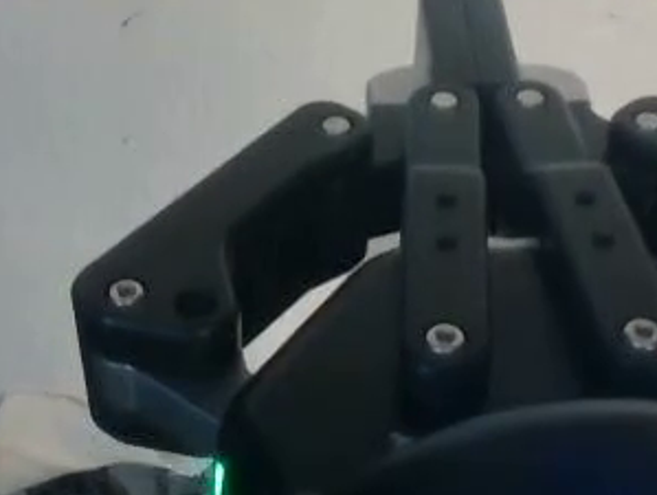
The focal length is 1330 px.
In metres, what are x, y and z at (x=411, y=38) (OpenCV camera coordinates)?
(0.039, -0.099, 0.631)

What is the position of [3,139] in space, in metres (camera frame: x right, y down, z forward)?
(-0.168, -0.056, 0.688)

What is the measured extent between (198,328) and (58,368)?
0.70 m

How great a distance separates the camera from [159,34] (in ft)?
2.08

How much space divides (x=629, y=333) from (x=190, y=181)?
22.92 inches

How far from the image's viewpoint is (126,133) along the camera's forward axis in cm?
68.3

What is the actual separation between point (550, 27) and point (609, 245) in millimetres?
491

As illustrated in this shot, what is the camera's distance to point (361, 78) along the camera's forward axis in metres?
0.65

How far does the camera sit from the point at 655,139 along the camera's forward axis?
18.3 centimetres

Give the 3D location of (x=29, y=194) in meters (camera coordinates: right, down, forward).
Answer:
(-0.161, -0.028, 0.717)

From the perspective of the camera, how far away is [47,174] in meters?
0.71

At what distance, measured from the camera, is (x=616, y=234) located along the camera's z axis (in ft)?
0.50

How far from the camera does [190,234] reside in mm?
168

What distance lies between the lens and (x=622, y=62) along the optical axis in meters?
0.64

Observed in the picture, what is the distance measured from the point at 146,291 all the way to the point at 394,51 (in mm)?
490

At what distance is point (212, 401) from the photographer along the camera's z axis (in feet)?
0.52

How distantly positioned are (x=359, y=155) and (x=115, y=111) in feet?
1.65
